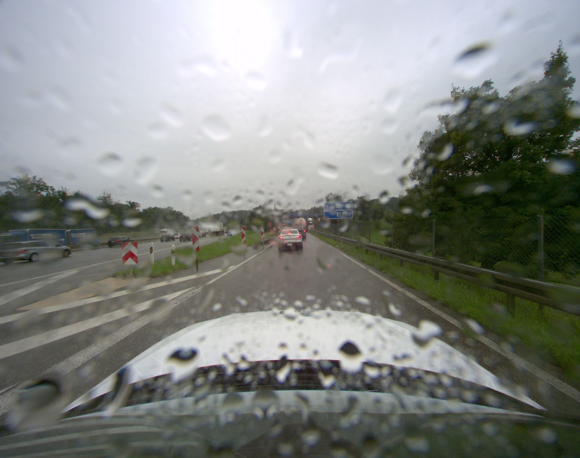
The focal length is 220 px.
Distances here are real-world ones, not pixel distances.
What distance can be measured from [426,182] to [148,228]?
11.2m

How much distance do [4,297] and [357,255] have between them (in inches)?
472

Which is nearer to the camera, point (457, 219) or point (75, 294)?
point (75, 294)

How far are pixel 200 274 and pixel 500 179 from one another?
10.5 meters

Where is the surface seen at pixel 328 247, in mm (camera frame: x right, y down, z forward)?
(2529, 1438, 16020)

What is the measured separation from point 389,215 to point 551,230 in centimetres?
482

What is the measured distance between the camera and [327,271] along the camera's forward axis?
749 centimetres

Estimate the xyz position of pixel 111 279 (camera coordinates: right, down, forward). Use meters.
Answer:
(-5.82, 1.63, 6.92)

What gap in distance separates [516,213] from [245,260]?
10.4 metres

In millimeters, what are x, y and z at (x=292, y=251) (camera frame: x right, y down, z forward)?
(-120, 1537, 14519)

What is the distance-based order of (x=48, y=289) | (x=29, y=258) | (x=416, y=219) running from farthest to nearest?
(x=29, y=258) → (x=416, y=219) → (x=48, y=289)

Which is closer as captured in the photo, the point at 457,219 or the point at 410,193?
the point at 457,219

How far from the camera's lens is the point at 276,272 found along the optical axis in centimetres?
778

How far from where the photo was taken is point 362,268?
796 centimetres

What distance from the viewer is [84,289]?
5801 millimetres

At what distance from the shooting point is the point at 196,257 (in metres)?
12.5

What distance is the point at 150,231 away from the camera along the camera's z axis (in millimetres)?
7513

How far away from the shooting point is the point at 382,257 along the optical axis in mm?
9731

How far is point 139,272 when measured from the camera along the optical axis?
24.1 feet

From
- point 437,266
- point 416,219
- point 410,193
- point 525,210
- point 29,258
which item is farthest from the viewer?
point 29,258

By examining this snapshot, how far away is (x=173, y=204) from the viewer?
26.7ft

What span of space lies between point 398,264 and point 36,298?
1012 centimetres

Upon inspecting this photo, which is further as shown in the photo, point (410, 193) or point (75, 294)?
point (410, 193)
